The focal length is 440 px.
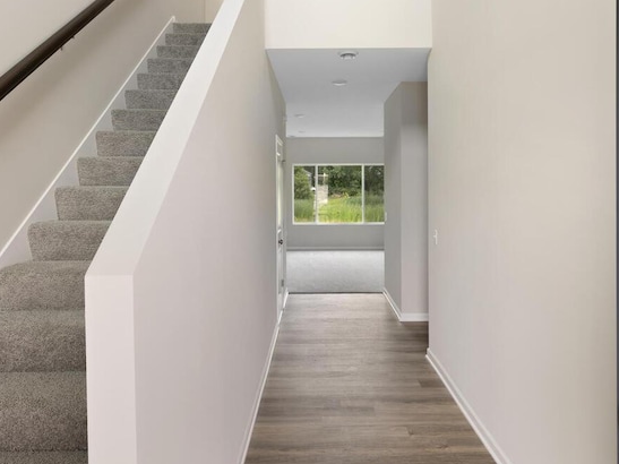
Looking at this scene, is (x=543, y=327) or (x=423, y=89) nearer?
(x=543, y=327)

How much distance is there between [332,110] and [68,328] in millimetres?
5039

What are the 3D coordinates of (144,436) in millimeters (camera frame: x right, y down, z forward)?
(-339, 419, 920)

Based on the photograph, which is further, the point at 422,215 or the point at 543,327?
the point at 422,215

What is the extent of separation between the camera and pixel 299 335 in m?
4.17

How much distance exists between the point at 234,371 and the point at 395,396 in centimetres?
136

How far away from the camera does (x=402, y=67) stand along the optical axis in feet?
12.4

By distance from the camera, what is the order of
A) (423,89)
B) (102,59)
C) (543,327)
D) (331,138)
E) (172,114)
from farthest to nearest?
(331,138) > (423,89) > (102,59) > (543,327) > (172,114)

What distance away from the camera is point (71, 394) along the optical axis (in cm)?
149

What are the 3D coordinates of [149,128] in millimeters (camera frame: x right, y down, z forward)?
(-1088, -708, 2979)

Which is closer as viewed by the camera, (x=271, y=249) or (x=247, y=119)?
(x=247, y=119)

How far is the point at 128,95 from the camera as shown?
3.19 metres

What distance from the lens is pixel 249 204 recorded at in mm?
2530

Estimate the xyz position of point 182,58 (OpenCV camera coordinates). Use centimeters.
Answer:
(-113, -155, 386)

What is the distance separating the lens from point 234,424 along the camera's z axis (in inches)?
79.2

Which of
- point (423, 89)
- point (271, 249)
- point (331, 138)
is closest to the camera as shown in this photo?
point (271, 249)

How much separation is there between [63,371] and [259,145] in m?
1.77

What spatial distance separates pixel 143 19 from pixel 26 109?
1.92m

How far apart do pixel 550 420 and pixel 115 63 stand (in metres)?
3.34

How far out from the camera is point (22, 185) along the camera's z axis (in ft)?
7.04

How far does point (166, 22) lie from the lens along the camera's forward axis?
4.29 m

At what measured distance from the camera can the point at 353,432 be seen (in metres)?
2.48

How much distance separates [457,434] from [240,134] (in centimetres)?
200
